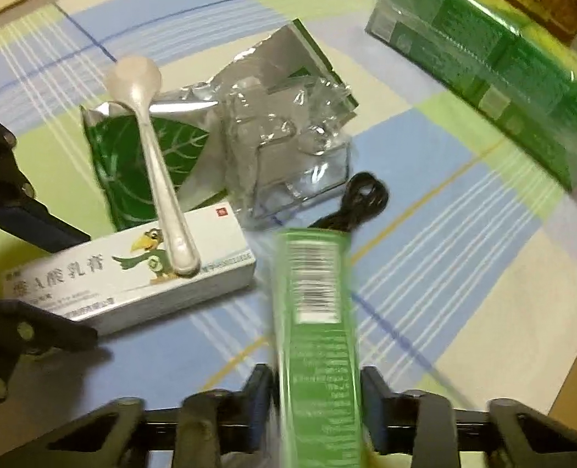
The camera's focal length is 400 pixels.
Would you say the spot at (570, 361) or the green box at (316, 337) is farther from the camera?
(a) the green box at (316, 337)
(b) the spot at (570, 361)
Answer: b
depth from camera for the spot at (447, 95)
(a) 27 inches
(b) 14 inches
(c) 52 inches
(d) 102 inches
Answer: b
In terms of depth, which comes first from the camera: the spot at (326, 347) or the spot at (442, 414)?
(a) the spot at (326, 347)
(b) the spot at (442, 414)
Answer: b
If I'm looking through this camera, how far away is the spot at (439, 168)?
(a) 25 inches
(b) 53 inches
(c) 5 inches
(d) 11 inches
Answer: d
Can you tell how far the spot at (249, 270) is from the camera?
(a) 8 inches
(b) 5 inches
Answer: a
